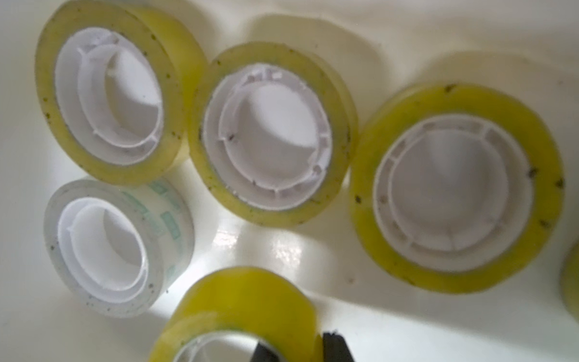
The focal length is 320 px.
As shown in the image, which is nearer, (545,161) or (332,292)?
(545,161)

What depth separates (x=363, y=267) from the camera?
0.111m

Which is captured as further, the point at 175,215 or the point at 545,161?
the point at 175,215

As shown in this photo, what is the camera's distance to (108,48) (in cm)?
9.9

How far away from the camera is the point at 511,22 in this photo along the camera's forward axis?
0.079 metres

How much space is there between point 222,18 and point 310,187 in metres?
0.055

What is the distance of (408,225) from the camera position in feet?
0.323

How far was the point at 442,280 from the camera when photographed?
0.090m

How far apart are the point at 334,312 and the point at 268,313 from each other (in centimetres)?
4.7

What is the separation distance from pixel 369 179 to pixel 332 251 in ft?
0.114

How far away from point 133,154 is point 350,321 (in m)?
0.091

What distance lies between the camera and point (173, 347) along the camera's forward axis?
0.083 meters

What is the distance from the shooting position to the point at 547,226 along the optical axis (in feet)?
0.268

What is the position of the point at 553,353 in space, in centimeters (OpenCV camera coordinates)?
(8.2, 5.0, 10.2)

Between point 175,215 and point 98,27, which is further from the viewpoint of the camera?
point 175,215

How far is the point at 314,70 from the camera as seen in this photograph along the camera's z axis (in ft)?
0.271

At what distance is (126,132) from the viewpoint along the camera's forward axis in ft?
0.366

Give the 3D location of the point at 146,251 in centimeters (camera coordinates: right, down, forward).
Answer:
(-4.8, 2.2, 11.2)

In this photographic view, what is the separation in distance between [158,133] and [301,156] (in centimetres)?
4.4

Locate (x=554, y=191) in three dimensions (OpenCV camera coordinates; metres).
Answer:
(0.066, 0.002, 0.079)

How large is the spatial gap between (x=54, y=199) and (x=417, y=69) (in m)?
0.123
